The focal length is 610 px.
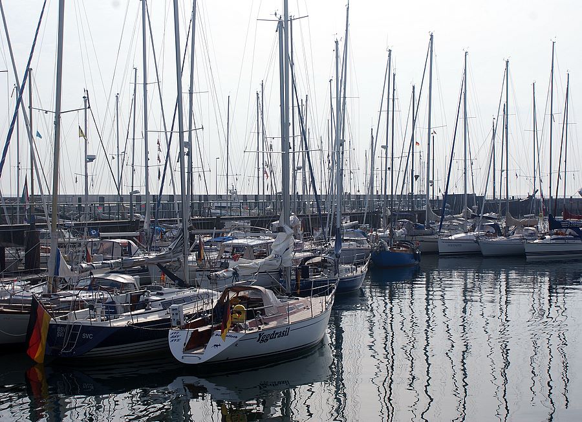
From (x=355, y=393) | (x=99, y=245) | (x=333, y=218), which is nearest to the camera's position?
(x=355, y=393)

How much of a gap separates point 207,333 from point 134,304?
3.21 m

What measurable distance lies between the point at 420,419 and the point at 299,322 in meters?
5.58

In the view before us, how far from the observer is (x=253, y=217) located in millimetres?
56781

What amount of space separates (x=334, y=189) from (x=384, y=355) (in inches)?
1216

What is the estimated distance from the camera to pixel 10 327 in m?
19.2

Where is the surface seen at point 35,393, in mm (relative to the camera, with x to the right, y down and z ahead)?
(-6715, 4791, 16156)

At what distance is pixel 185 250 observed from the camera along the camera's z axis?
23.5 meters

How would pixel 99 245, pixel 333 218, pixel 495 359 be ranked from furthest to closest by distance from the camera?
1. pixel 333 218
2. pixel 99 245
3. pixel 495 359

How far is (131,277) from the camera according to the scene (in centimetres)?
2311

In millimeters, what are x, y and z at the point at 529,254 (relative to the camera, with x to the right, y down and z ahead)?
(18722, 3369, 48094)

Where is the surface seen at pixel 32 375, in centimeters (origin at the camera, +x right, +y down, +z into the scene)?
(-742, 470, 1759)

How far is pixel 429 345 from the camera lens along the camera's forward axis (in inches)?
826

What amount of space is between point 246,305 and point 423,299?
13557mm

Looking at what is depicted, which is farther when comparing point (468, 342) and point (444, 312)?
point (444, 312)

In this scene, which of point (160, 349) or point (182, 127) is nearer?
point (160, 349)

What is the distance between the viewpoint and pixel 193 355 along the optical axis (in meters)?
17.0

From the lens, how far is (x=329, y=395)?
16.1 meters

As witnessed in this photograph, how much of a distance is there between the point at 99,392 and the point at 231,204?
181 feet

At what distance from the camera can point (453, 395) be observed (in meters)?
15.9

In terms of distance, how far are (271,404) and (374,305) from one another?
14486 mm

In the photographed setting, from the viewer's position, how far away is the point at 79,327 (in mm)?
17922

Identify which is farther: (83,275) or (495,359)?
(83,275)
